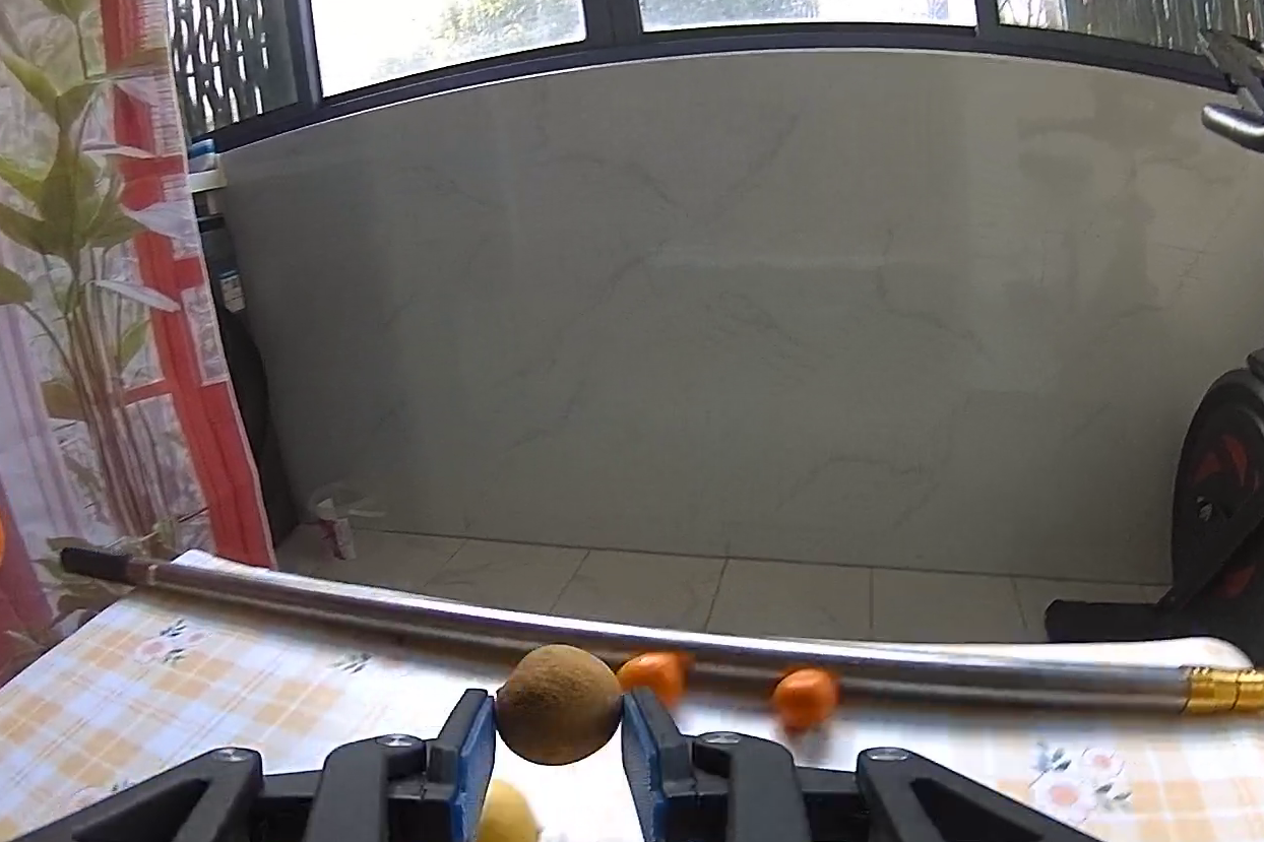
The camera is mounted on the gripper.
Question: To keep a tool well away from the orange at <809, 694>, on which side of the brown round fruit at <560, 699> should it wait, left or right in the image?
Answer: left

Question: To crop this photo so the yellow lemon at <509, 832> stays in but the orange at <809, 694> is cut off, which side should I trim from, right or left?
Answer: right

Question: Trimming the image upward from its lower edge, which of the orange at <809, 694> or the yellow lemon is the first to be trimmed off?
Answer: the yellow lemon

